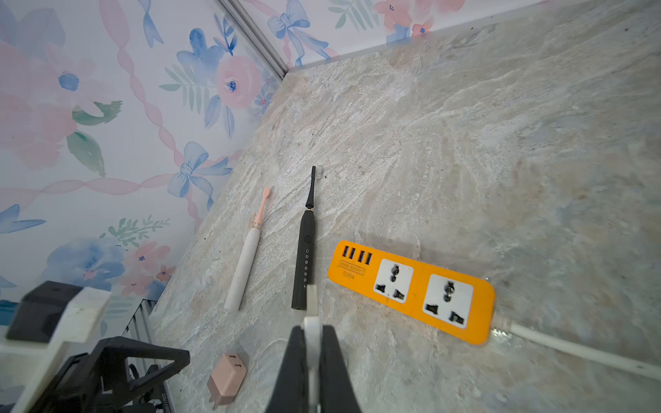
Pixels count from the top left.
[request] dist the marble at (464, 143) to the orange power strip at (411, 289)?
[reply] around 18.1 cm
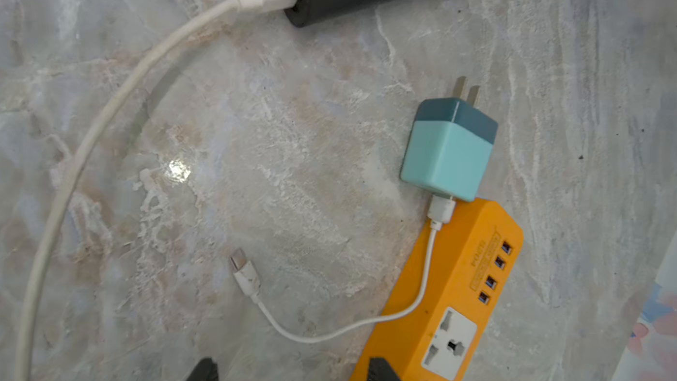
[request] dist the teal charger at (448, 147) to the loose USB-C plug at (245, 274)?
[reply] around 11.9 cm
